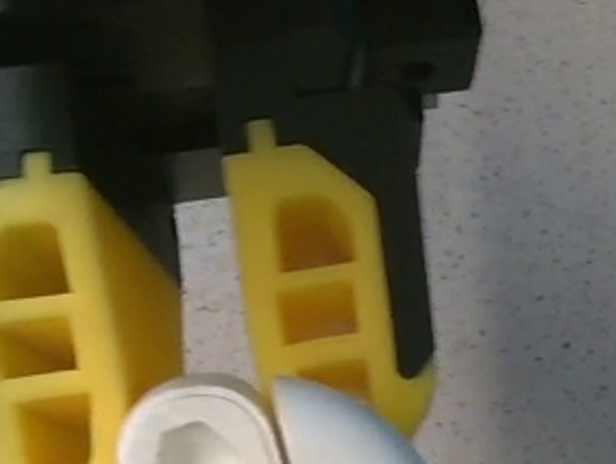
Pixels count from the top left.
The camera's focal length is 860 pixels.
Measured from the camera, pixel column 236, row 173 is 11.7 centimeters away.
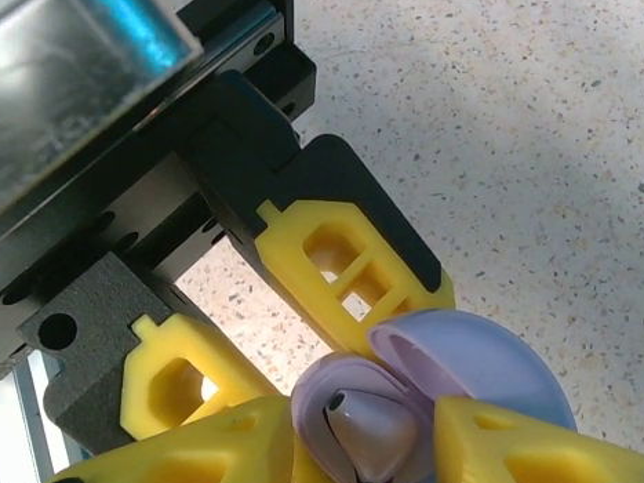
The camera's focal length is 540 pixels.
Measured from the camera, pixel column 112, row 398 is 9.5 centimeters away.
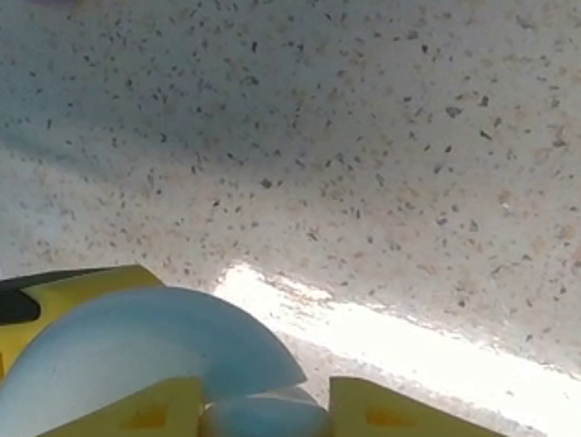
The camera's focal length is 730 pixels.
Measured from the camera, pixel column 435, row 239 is 23.5 centimeters away.
